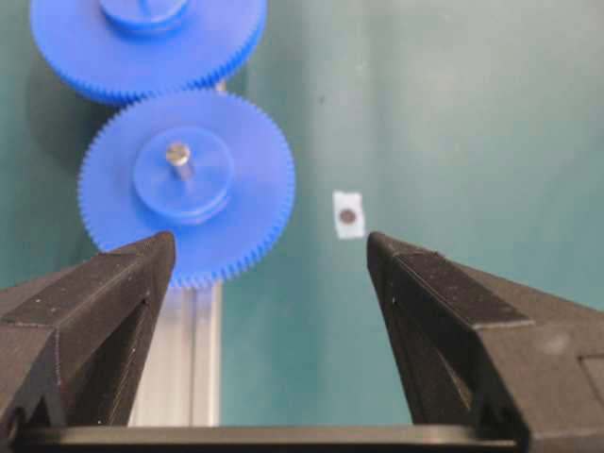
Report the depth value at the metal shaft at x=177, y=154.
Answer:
The camera is 0.32 meters from the metal shaft at x=177, y=154.
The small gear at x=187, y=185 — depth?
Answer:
Approximately 0.33 meters.
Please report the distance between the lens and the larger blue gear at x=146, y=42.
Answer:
The larger blue gear at x=146, y=42 sits about 0.38 meters away.
